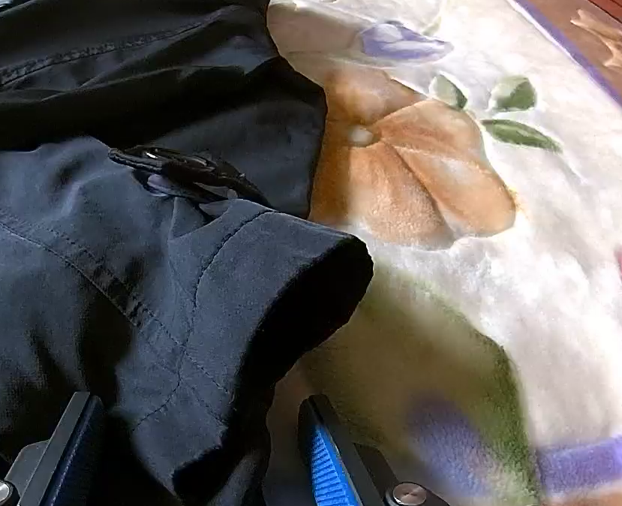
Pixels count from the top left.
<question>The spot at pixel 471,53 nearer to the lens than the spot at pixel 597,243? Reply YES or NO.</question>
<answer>NO.</answer>
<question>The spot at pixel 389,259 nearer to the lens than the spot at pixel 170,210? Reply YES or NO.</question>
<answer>NO.</answer>
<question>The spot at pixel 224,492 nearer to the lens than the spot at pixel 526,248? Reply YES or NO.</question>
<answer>YES.</answer>
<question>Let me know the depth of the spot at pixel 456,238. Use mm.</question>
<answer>The depth is 177 millimeters.</answer>
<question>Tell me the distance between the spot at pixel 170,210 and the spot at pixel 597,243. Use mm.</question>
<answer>I'd say 187 millimeters.</answer>
